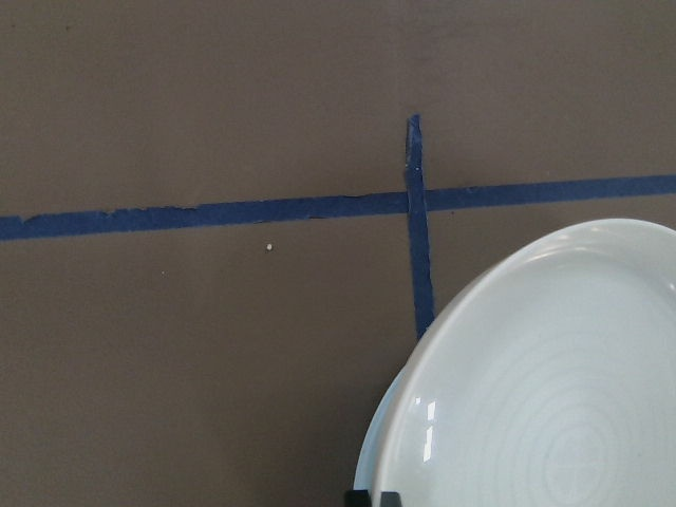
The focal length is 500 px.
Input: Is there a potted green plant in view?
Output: nope
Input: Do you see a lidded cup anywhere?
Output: nope
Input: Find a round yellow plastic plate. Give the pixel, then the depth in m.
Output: I can't answer that: there isn't a round yellow plastic plate in the photo.
